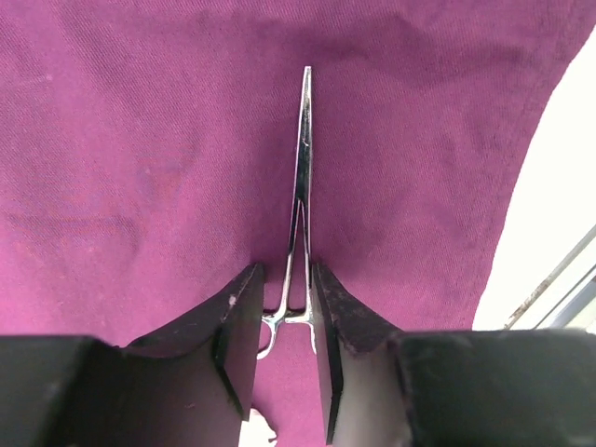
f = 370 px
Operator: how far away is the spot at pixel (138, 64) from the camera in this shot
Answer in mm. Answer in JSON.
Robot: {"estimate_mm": 110}
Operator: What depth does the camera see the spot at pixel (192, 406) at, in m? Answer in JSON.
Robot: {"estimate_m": 0.060}
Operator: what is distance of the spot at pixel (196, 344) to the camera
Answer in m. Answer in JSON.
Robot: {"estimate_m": 0.068}
